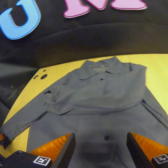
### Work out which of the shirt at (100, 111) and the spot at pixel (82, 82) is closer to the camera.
From the camera's viewpoint, the closer of the shirt at (100, 111) and the spot at pixel (82, 82) is the shirt at (100, 111).

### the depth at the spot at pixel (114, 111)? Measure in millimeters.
The spot at pixel (114, 111) lies at roughly 298 mm from the camera.

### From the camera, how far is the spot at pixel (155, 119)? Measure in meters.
In camera coordinates, the spot at pixel (155, 119) has a depth of 0.229 m.

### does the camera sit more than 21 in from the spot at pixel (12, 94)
Yep

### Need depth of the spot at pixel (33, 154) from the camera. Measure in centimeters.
The camera is separated from the spot at pixel (33, 154) by 6.7 cm.

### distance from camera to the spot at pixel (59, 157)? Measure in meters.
The estimated depth of the spot at pixel (59, 157) from the camera is 0.075 m.

